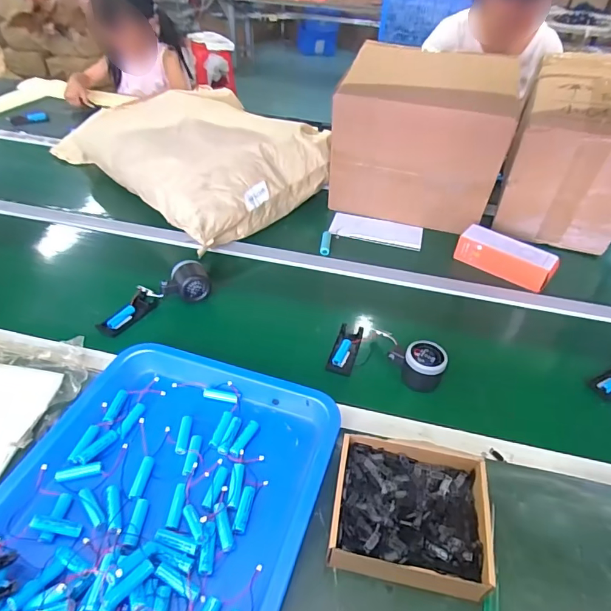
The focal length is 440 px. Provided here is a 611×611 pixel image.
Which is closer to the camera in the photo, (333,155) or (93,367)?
(93,367)

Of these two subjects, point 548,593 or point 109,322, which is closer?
point 548,593

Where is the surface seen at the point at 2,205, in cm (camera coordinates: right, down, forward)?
(-65.7, -21.6, 95.5)

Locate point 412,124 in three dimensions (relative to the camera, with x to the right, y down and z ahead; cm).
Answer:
(20.9, -35.4, 86.0)

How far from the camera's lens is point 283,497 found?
0.516 meters

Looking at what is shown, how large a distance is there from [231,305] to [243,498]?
0.375 metres

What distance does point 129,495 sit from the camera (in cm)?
50.4

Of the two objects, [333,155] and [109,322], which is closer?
[109,322]

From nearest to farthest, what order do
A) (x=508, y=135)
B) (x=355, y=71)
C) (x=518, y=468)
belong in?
1. (x=518, y=468)
2. (x=508, y=135)
3. (x=355, y=71)

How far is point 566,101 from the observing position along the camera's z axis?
2.733ft

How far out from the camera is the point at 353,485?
0.497 m

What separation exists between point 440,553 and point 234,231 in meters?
0.648

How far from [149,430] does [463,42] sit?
1355mm

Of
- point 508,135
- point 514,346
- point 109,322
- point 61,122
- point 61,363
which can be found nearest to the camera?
point 61,363

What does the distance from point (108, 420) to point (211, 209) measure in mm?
430

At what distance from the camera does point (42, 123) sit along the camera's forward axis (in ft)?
4.145

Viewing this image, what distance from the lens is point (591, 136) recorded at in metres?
0.783

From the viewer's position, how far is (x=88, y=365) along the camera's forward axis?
63.4 cm

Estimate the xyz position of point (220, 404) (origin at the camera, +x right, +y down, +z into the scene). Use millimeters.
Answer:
(-114, 133, 593)

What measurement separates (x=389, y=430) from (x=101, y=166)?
2.836ft

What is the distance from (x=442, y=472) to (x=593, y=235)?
68.6 centimetres

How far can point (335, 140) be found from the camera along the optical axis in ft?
2.956

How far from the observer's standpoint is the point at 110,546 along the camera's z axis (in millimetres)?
453
